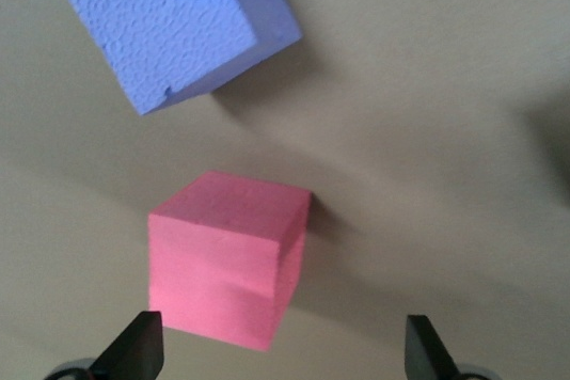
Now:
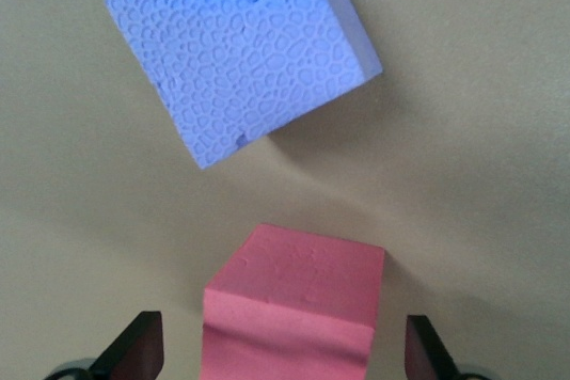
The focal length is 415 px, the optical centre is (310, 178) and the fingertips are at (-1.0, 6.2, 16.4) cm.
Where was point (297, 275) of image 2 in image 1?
[228, 207]
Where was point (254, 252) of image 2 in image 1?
[197, 190]
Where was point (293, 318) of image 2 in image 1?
[217, 235]
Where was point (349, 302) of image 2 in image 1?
[265, 225]
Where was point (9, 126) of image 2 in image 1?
out of view
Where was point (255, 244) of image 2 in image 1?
[199, 185]
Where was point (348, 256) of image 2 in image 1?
[277, 195]
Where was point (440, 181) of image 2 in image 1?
[354, 134]
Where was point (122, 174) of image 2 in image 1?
[92, 129]
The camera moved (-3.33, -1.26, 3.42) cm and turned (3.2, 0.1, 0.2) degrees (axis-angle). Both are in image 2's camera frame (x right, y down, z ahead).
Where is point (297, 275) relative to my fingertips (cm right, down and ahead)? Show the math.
In image 1: (228, 207)
Lens distortion: small
With the camera's turn undone = (228, 207) rotated by (-3.2, -0.1, -0.2) degrees = (227, 231)
Parallax in x = 227 - 297 = -70 px
Pixels from centre = 227 - 310 = -83 px
Depth = (focal length * move right - pixels from centre * move ahead) / parallax = (415 * (-3.33) - (-83) * 3.42) / (-70) = (-1381.95 - (-283.86)) / (-70) = -1098.09 / (-70) = 15.7 cm
Right of the camera = (x - centre x) * depth / focal length = (297 - 310) * 15.7 / 415 = -0.5 cm
Down from the camera = (y - centre y) * depth / focal length = (275 - 178) * 15.7 / 415 = 3.7 cm
Offset = (right, down, depth) - fingertips = (-0.5, 3.7, 15.7) - (-1.0, 6.2, 16.4) = (0.5, -2.5, -0.7) cm
Between the fingers? no
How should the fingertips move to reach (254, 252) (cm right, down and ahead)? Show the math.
In image 1: (197, 190)
Lens distortion: small
With the camera's turn undone = (197, 190) rotated by (-3.2, -0.1, -0.2) degrees = (196, 214)
Parallax in x = 196 - 254 = -58 px
Pixels from centre = 196 - 310 = -114 px
Depth = (focal length * move right - pixels from centre * move ahead) / parallax = (415 * (-3.33) - (-114) * 3.42) / (-58) = (-1381.95 - (-389.88)) / (-58) = -992.07 / (-58) = 17.1 cm
Right of the camera = (x - centre x) * depth / focal length = (254 - 310) * 17.1 / 415 = -2.3 cm
Down from the camera = (y - centre y) * depth / focal length = (252 - 178) * 17.1 / 415 = 3.0 cm
Offset = (right, down, depth) - fingertips = (-2.3, 3.0, 17.1) - (-1.0, 6.2, 16.4) = (-1.3, -3.2, 0.7) cm
Between the fingers? no
